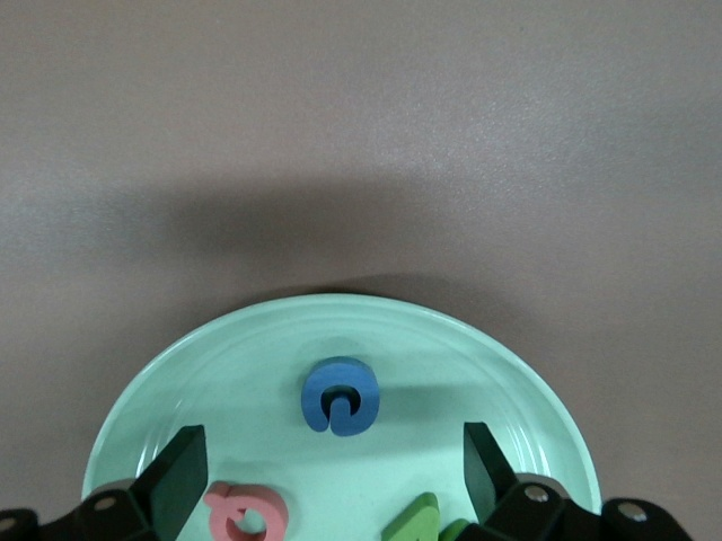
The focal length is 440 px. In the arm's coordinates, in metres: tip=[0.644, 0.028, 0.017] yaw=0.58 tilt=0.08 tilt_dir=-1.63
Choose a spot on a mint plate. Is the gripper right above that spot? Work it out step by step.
Mint plate: at (226, 372)
Spot straight below the gripper: (336, 421)
Error right in the picture ≈ -0.044 m
Error up in the picture ≈ 0.018 m
Picture right, in the arm's axes = (cos(yaw), sin(yaw)) = (cos(0.58), sin(0.58)) = (0.836, 0.548)
Picture up, in the arm's axes = (-sin(yaw), cos(yaw)) = (-0.548, 0.836)
Move = error right × picture right + error up × picture up = -0.044 × (0.836, 0.548) + 0.018 × (-0.548, 0.836) = (-0.047, -0.009) m
New position = tip + move = (0.644, 0.028) + (-0.047, -0.009) = (0.597, 0.019) m
Distance to move = √((-0.047)² + (-0.009)²) = 0.048 m
Lined up (within 0.02 m)? 0.048 ≥ 0.02, so no
